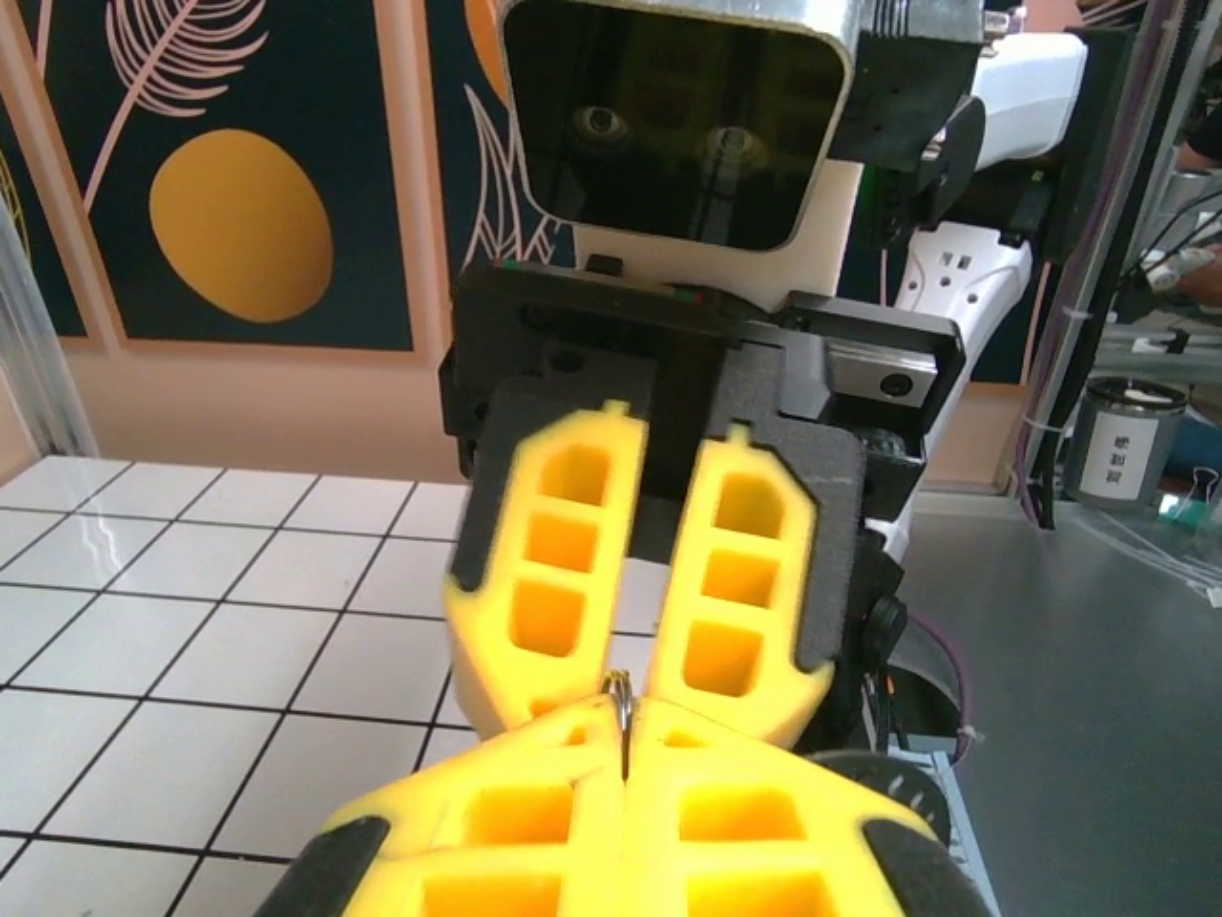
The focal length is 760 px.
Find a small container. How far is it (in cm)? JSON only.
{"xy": [1131, 419], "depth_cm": 67.0}
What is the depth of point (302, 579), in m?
0.619
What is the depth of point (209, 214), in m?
0.711
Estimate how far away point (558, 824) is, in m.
0.073
